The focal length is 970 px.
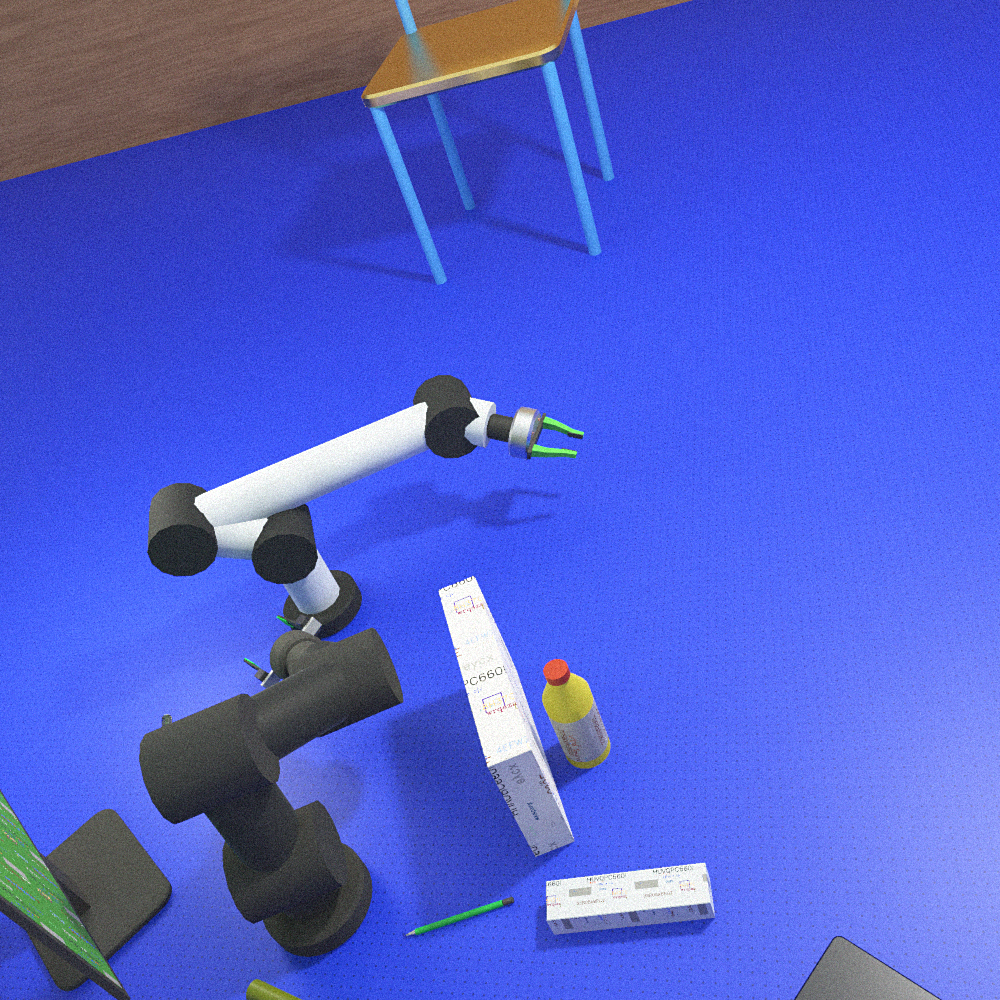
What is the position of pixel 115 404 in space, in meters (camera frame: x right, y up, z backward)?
(-0.935, 0.232, -2.362)

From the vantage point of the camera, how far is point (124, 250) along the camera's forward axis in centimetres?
316.4

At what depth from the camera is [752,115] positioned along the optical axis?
2520 mm

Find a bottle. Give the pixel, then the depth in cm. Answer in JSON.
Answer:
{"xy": [574, 716], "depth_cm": 115.6}

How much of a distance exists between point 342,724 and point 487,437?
55.5 centimetres

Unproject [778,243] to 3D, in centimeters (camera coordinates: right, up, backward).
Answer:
(57.8, 53.3, -201.8)

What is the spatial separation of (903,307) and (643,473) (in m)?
0.58

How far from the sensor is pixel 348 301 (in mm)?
2406

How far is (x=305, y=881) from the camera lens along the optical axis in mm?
1081

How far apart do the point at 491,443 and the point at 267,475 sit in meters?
0.49

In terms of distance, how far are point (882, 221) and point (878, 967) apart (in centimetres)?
149.3

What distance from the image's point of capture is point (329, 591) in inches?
60.29

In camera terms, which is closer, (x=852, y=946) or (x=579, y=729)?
(x=852, y=946)

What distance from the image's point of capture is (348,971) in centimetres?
111.9

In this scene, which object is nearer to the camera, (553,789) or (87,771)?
(553,789)

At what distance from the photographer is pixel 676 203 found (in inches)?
89.84

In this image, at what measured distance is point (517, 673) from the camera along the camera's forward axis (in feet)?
4.50

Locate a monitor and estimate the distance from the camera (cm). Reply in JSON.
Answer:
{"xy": [94, 886], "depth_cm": 130.1}

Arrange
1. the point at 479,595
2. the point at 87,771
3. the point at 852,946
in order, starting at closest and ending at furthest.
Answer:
the point at 852,946, the point at 479,595, the point at 87,771
